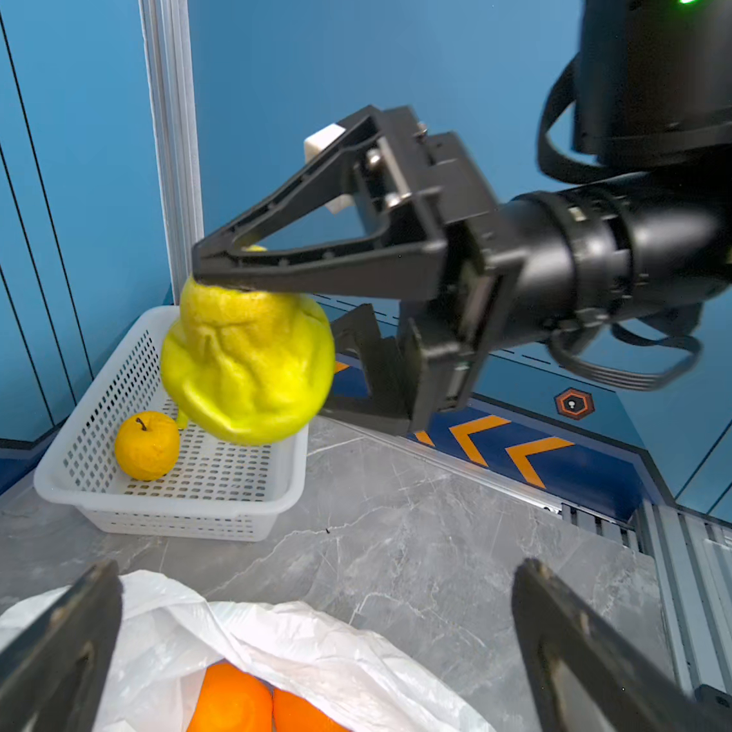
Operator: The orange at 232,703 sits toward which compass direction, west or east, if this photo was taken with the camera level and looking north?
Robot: West
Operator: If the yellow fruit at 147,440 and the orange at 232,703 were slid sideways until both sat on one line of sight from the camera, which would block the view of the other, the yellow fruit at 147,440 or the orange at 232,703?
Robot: The orange
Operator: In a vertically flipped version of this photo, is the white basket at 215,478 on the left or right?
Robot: Left
